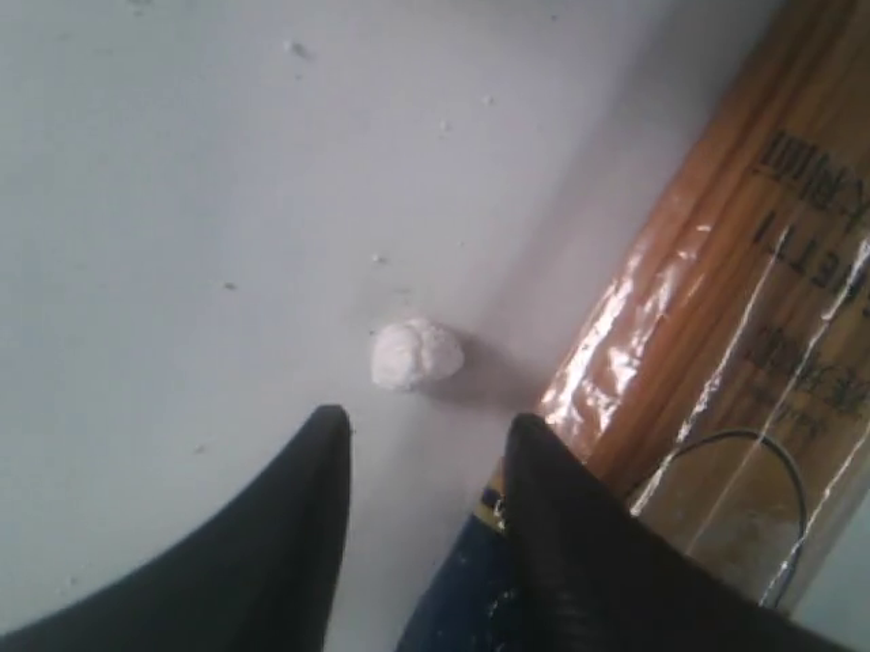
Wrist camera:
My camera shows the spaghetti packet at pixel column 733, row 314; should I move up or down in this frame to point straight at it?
up

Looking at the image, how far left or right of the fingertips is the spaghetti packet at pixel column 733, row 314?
6 cm right

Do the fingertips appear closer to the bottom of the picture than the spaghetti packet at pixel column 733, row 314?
yes

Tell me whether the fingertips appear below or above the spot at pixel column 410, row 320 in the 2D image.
below

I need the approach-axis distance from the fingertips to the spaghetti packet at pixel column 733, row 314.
roughly 3 cm

